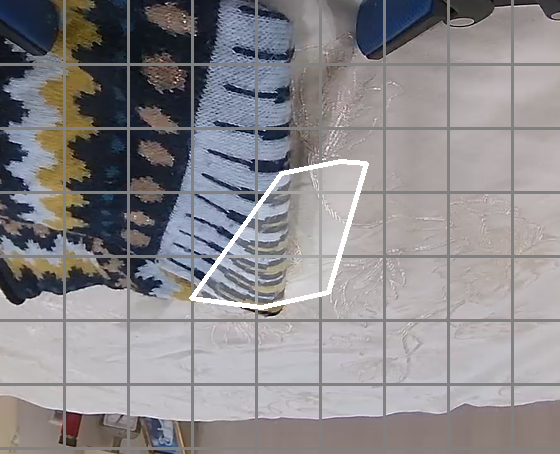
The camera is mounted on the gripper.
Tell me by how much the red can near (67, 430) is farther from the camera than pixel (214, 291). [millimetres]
Roughly 963 millimeters
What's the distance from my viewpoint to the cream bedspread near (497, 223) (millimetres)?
Roughly 153 millimeters
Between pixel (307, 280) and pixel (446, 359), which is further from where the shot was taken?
Pixel (446, 359)
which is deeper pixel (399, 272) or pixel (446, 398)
Pixel (446, 398)
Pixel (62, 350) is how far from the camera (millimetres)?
Roughly 373 millimeters
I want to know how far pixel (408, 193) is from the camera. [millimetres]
Roughly 145 millimeters
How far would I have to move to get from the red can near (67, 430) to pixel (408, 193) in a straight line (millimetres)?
Roughly 1334 millimeters
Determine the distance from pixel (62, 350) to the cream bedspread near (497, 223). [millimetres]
Roughly 357 millimeters
